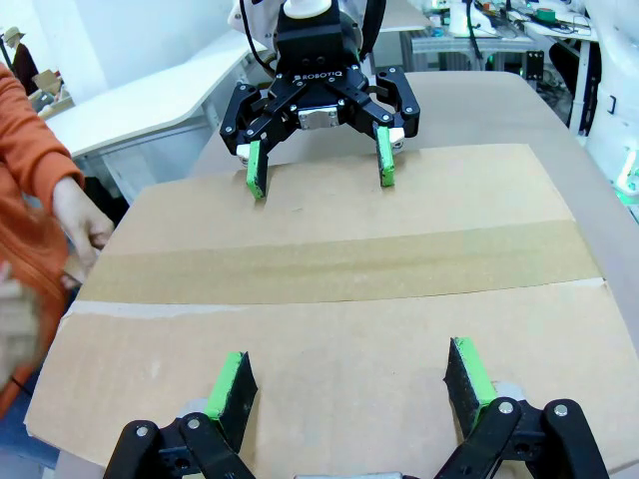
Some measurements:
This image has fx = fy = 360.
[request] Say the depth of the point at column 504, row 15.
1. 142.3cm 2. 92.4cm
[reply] 1
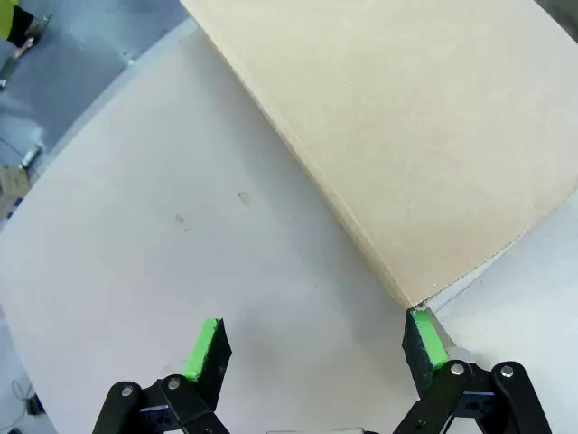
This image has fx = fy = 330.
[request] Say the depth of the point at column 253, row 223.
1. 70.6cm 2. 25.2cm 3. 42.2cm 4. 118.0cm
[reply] 2
